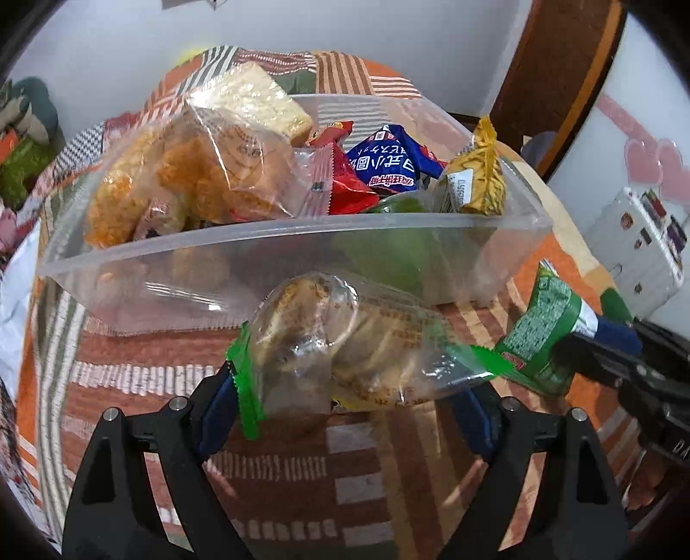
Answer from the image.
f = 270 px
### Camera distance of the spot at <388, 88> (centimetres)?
45.3

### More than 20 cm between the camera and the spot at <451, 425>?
no

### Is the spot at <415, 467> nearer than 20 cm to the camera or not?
yes

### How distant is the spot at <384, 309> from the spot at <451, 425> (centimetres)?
7.0

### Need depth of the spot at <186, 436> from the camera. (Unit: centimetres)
5.7

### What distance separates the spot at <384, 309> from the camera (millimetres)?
85

